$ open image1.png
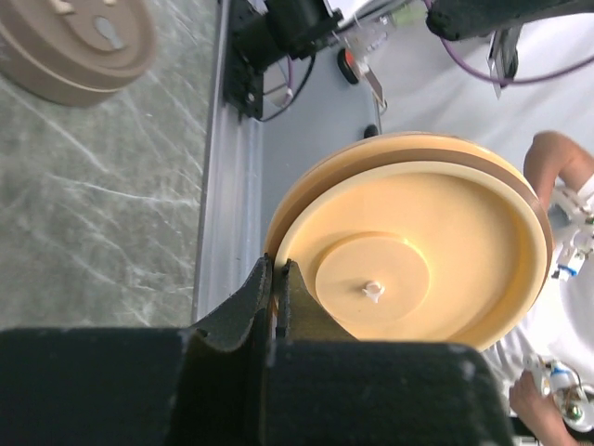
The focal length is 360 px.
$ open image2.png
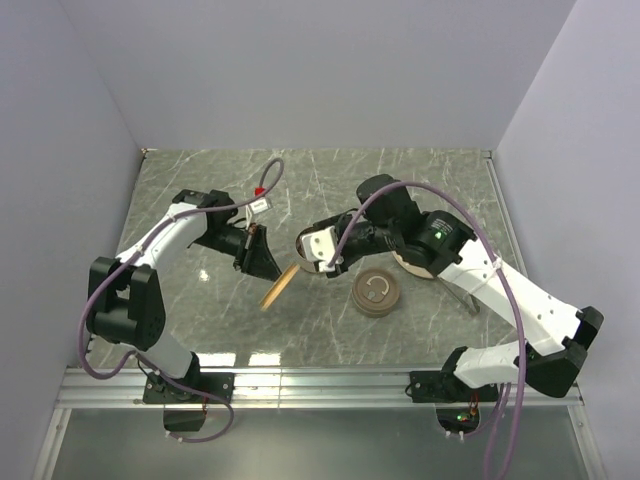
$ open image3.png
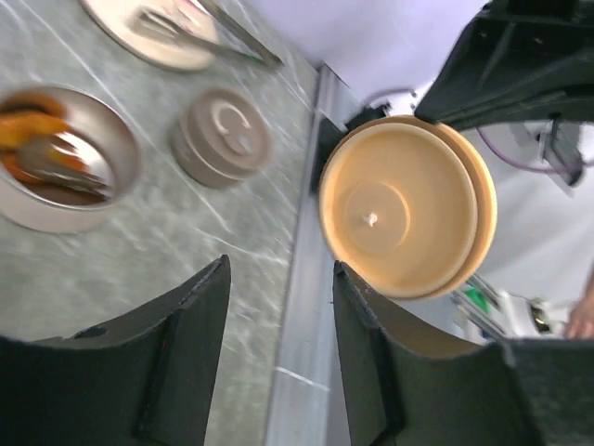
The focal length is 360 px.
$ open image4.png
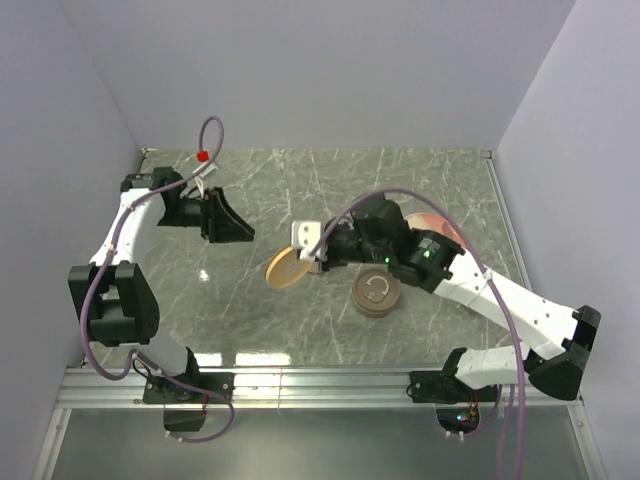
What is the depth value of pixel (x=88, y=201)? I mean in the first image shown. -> That's 29.9 centimeters.
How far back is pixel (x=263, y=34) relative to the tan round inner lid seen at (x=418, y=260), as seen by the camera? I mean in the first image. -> By about 33.4 centimeters.
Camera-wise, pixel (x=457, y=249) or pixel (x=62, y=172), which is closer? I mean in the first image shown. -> Closer: pixel (x=457, y=249)
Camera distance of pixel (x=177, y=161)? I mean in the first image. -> I'd estimate 38.7 centimeters.
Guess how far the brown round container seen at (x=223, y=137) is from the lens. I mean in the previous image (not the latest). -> Close to 42.5 centimeters.
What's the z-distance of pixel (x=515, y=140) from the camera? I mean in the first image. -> Around 132.0 centimeters.
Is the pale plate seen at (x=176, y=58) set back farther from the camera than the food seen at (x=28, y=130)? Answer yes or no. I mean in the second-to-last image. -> yes
